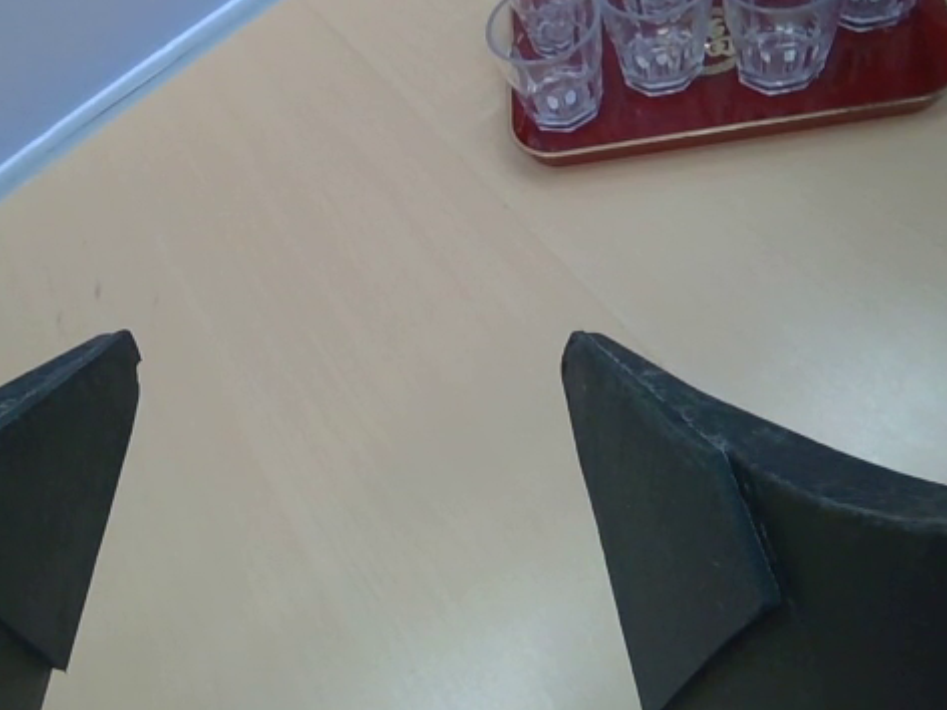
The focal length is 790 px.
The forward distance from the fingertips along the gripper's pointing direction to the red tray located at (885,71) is 26.5 cm.
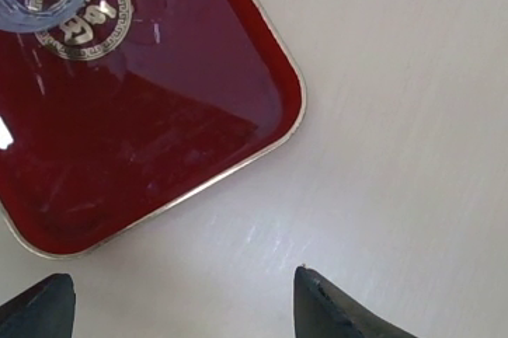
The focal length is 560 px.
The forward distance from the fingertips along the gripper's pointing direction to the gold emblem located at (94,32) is 18.7 cm.
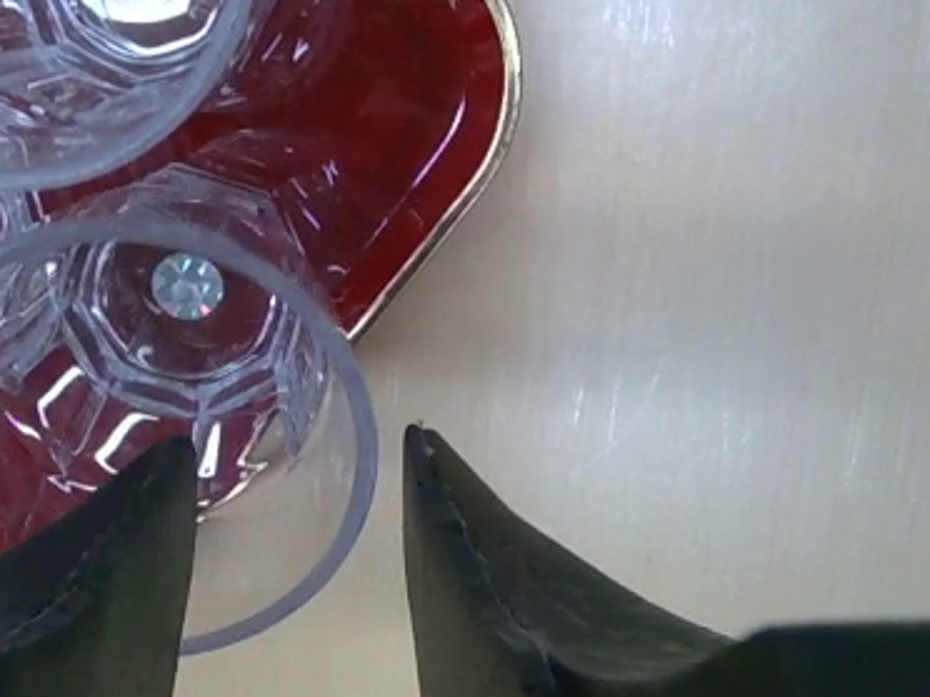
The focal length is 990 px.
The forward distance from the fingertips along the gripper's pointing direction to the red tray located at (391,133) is 6.3 cm.
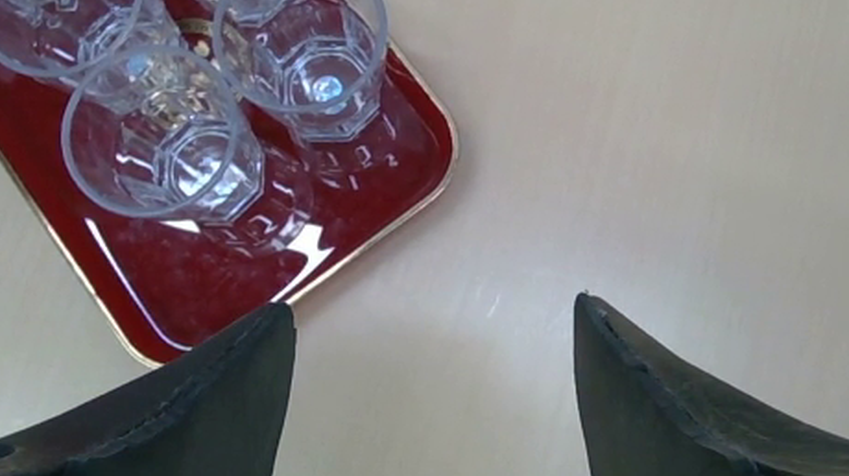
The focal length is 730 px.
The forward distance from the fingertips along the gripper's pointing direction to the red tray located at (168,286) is 10.1 cm.
